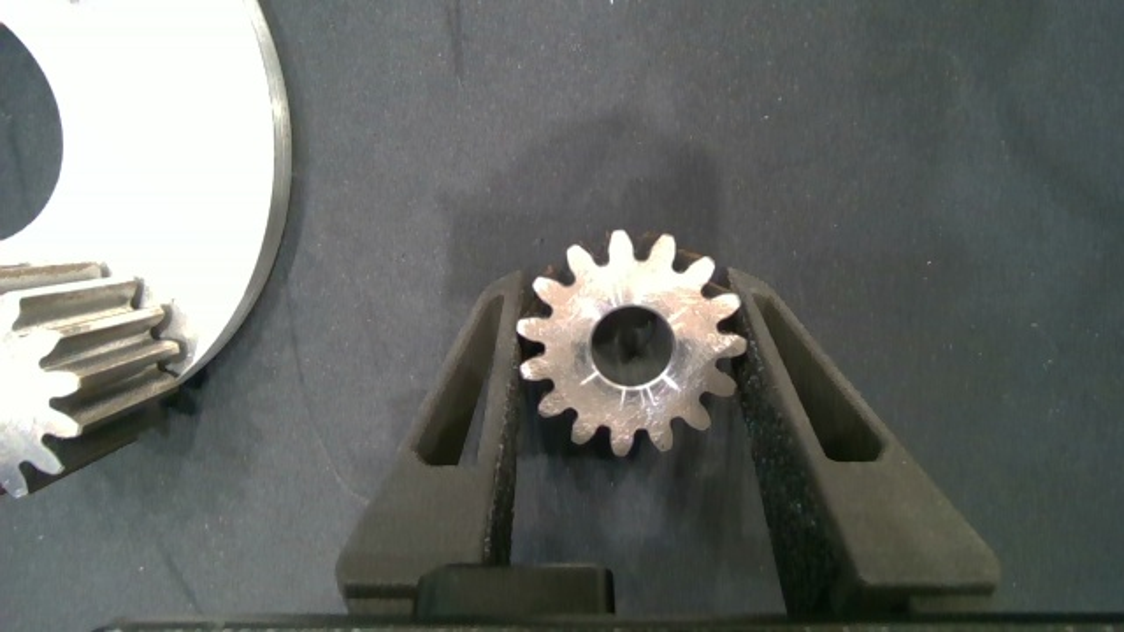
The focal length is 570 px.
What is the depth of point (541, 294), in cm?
10.6
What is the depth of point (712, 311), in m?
0.105
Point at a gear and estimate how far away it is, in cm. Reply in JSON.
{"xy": [629, 336], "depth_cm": 11.8}
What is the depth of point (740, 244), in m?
0.123
